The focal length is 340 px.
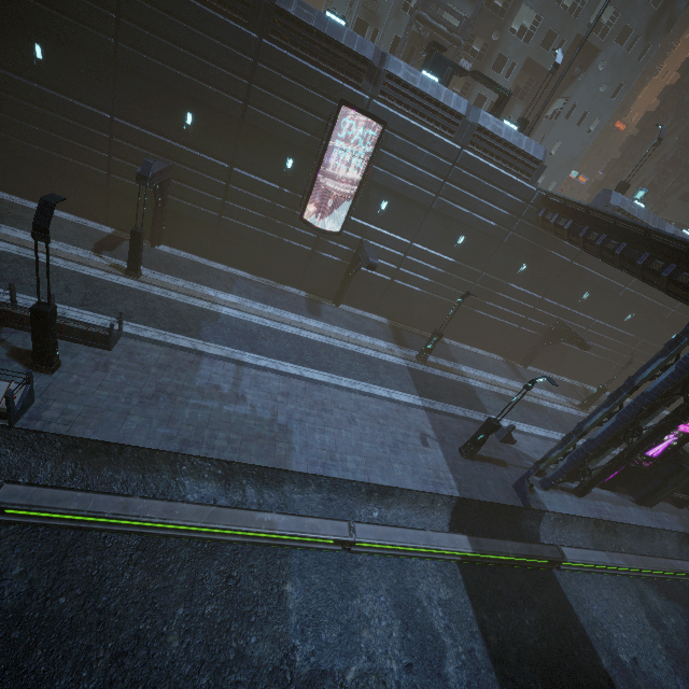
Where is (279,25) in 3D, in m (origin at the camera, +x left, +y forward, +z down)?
(3.15, 16.67, -15.45)

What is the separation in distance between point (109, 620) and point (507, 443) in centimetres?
1848

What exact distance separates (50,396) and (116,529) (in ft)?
15.5

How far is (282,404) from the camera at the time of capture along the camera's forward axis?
14.7 meters

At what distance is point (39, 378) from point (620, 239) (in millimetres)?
25314

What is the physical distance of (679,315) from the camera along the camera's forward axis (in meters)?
29.5

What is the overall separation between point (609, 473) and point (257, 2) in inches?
1107

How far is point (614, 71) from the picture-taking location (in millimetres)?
30922

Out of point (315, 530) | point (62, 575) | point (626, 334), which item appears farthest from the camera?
point (626, 334)

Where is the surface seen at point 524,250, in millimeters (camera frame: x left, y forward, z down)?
(-12751, 24359, -6661)

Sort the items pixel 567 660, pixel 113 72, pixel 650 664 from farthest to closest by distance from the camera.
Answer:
1. pixel 113 72
2. pixel 650 664
3. pixel 567 660

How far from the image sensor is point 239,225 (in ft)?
69.7

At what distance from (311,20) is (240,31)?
3.47 m

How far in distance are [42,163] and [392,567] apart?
2566 centimetres

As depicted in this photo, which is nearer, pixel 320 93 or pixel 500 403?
pixel 320 93

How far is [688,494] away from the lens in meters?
21.2

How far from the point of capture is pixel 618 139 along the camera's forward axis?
189ft

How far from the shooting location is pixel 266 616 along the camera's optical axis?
374 inches

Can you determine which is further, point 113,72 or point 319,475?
point 113,72

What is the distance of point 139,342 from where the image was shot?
14.2m

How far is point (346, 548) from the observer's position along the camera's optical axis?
11836 mm

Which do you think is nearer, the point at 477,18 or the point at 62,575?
the point at 62,575

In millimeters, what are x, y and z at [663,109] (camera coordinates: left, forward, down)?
(-41203, 44469, -30364)
